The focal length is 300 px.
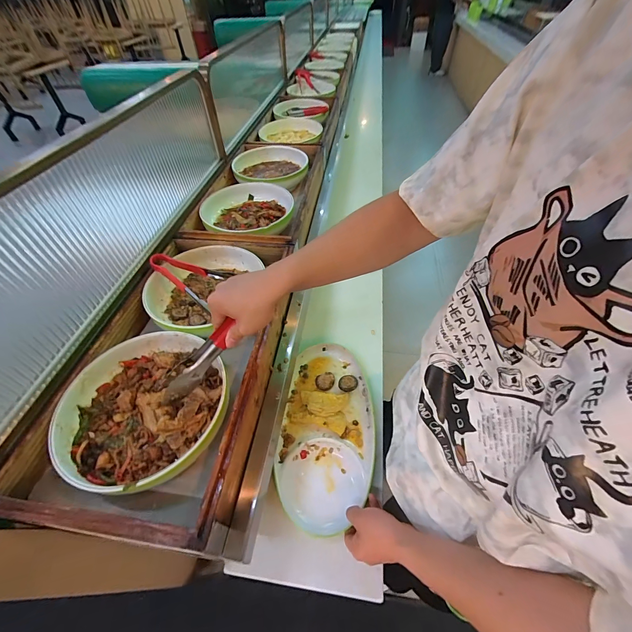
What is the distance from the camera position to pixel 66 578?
1.668 ft

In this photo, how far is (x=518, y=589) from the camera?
0.304 meters

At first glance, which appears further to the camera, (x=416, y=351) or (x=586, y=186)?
(x=416, y=351)

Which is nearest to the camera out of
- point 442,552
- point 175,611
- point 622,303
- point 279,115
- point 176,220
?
point 622,303

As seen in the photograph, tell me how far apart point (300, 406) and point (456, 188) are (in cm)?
49.1

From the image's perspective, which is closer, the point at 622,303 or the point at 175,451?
the point at 622,303

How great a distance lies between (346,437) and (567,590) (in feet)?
1.185

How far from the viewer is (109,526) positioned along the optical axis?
0.351 m

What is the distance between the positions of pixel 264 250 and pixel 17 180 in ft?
1.306

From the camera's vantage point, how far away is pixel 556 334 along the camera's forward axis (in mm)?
203

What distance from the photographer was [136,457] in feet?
1.374

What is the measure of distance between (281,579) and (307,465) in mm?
165

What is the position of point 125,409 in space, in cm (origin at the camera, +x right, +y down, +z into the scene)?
(-29.5, 14.4, 46.7)

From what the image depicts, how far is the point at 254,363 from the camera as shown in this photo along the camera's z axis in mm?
490

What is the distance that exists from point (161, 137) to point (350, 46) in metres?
1.784

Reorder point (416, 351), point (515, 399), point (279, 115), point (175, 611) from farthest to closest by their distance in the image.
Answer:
point (416, 351), point (279, 115), point (175, 611), point (515, 399)

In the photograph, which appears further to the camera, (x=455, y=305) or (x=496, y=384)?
(x=455, y=305)

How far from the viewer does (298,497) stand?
0.532 m

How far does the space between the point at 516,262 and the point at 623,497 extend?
0.151 meters

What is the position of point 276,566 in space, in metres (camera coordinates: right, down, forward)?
(-0.062, 0.394, 0.474)

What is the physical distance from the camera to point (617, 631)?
0.213 m

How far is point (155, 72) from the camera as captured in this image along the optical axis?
141.6 cm

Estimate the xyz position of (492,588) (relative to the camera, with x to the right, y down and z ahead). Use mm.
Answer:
(188, 290, 321)
